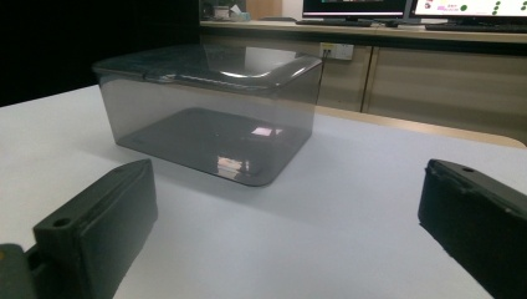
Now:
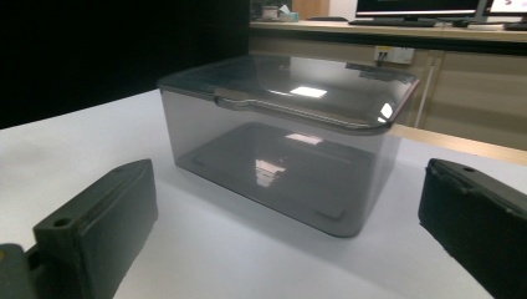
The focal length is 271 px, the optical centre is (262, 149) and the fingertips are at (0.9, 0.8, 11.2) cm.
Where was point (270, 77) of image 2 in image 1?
[195, 58]
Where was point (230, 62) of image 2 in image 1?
[164, 50]
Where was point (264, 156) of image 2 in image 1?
[200, 133]
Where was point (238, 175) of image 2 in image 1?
[174, 148]
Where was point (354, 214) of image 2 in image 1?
[268, 169]
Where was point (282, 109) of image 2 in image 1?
[200, 80]
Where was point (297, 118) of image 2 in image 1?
[211, 86]
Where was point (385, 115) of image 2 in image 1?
[281, 81]
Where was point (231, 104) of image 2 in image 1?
[156, 79]
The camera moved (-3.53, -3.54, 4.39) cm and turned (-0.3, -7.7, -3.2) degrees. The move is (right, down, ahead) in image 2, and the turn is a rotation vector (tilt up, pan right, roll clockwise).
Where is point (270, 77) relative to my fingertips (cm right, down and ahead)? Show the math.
In image 1: (195, 58)
Lens distortion: small
Corrected for the turn = (195, 58) rotated by (0.3, 7.7, 3.2) degrees = (238, 56)
Shift in x = 238 - 270 = -32 px
Pixels from centre = 238 - 262 = -24 px
Depth = (focal length * move right - pixels from centre * move ahead) / shift = (271 * (-3.53) - (-24) * 4.39) / (-32) = (-956.63 - (-105.36)) / (-32) = -851.27 / (-32) = 26.6 cm
Right of the camera = (x - centre x) * depth / focal length = (270 - 262) * 26.6 / 271 = 0.8 cm
Down from the camera = (y - centre y) * depth / focal length = (77 - 149) * 26.6 / 271 = -7.1 cm
From the fingertips = (right, down, depth) - fingertips = (0.8, -7.1, 26.6) - (0.9, 0.8, 11.2) = (-0.1, -7.9, 15.4) cm
Would closing now pinch that exact spot? no
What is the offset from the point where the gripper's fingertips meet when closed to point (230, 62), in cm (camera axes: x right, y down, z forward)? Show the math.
In image 1: (164, 50)
Lens distortion: small
Corrected for the turn = (164, 50) rotated by (0.3, 7.7, 3.2) degrees = (209, 48)
Shift in x = 209 - 230 = -21 px
Pixels from centre = 209 - 262 = -53 px
Depth = (focal length * move right - pixels from centre * move ahead) / shift = (271 * (-3.53) - (-53) * 4.39) / (-21) = (-956.63 - (-232.67)) / (-21) = -723.96 / (-21) = 34.5 cm
Right of the camera = (x - centre x) * depth / focal length = (230 - 262) * 34.5 / 271 = -4.1 cm
Down from the camera = (y - centre y) * depth / focal length = (62 - 149) * 34.5 / 271 = -11.1 cm
From the fingertips = (right, down, depth) - fingertips = (-4.1, -11.1, 34.5) - (0.9, 0.8, 11.2) = (-5.0, -11.9, 23.3) cm
Would closing now pinch that exact spot? no
